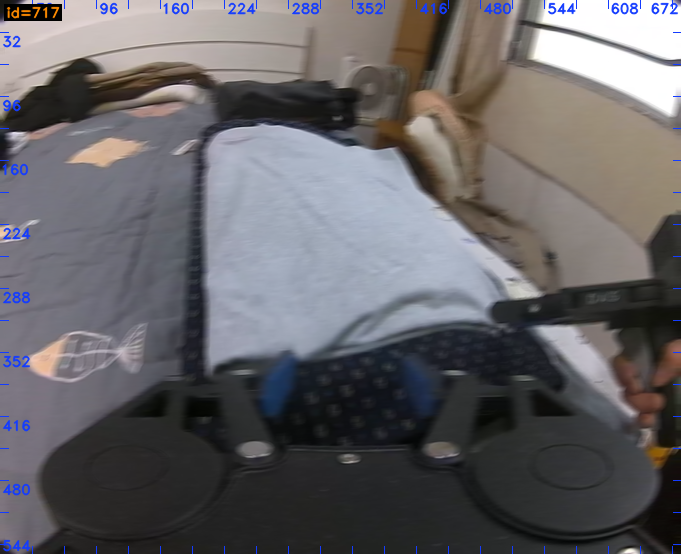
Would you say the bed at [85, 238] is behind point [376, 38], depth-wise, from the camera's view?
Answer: Nope
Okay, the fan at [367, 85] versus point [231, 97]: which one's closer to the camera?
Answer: Point [231, 97]
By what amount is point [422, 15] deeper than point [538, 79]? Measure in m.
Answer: 0.303 meters
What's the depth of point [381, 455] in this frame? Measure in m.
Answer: 0.063 meters
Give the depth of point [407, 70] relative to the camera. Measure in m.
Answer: 1.398 meters
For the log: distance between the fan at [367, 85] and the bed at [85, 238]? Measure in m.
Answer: 1.480 meters
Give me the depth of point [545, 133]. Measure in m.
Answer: 0.936 meters
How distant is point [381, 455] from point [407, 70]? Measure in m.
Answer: 1.796 meters
